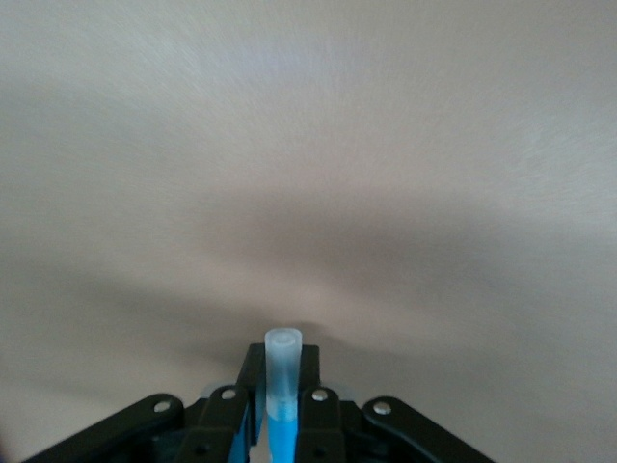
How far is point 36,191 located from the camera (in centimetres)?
16.0

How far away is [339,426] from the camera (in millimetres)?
101

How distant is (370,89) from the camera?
0.148 meters

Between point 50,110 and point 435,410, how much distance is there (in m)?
0.218

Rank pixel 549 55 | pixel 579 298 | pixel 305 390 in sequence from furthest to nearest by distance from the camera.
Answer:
pixel 579 298
pixel 549 55
pixel 305 390

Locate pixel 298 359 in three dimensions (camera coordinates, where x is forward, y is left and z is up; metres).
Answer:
(0.150, 0.005, -0.051)

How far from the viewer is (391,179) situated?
0.511 ft

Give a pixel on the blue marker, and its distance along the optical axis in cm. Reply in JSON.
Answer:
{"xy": [281, 387], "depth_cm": 15.0}

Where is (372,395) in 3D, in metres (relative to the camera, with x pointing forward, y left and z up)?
(0.180, -0.030, -0.079)

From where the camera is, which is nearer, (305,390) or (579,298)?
(305,390)

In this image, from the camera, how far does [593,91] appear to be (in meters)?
0.146

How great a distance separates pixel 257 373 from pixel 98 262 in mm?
91

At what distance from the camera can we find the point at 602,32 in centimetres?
14.1

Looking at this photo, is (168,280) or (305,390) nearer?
(305,390)

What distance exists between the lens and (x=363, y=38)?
144mm

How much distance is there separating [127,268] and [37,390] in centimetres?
8.2

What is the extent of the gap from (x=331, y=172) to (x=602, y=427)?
180 millimetres

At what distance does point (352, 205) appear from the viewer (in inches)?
6.25
